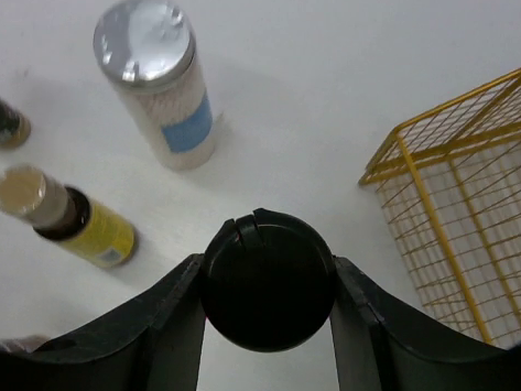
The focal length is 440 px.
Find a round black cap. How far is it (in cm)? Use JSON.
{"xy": [267, 283], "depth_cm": 13.1}
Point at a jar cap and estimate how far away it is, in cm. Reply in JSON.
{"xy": [144, 40], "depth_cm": 24.9}
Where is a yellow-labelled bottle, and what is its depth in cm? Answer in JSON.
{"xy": [64, 216], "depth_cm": 24.7}
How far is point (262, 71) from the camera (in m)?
0.415
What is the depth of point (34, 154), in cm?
38.4
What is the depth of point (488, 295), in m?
0.362
